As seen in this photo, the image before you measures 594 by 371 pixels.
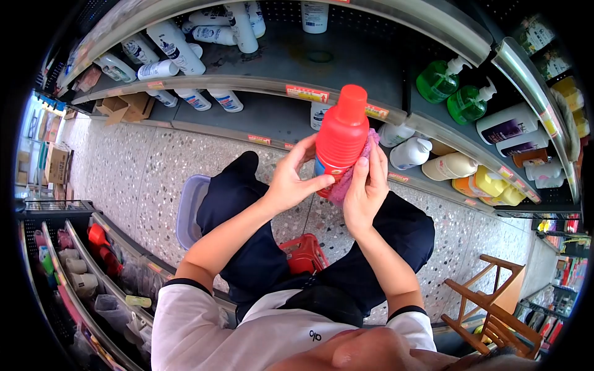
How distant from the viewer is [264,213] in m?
0.311

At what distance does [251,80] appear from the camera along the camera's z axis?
0.381m

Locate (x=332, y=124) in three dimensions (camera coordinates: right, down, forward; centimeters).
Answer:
(3.3, -7.9, 22.7)

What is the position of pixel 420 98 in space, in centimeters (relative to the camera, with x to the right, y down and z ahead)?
(27.0, -21.2, 35.3)

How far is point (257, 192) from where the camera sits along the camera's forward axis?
387 millimetres

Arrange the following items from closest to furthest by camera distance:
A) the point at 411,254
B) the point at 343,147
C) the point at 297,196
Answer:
1. the point at 343,147
2. the point at 297,196
3. the point at 411,254

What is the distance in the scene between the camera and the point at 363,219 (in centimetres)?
27.9

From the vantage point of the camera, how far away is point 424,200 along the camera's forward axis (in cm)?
84.1

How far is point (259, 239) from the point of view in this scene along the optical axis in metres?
0.390

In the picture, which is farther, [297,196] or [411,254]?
[411,254]

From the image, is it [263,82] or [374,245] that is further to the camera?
[263,82]

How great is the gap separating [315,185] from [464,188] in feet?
2.437

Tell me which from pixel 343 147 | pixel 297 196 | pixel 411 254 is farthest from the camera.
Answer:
pixel 411 254

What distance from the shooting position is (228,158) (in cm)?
85.4

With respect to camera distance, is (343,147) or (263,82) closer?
(343,147)

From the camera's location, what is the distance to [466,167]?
0.478 m

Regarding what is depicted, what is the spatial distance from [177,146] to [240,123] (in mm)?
459

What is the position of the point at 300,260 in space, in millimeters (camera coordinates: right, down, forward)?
(-18, 253, 630)

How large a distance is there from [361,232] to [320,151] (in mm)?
141

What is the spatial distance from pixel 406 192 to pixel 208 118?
0.999 metres

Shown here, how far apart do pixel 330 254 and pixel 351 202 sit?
24.64 inches

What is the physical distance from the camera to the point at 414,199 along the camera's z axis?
841 millimetres

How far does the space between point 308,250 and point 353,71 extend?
0.593 m
